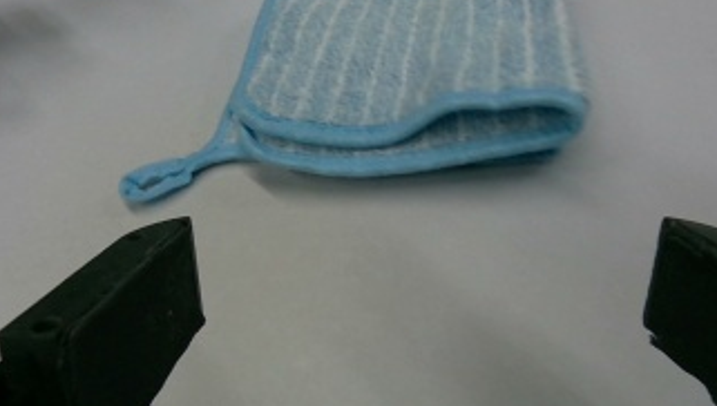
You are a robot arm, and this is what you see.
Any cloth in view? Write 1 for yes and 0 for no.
1
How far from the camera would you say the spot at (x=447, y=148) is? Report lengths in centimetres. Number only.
18.0
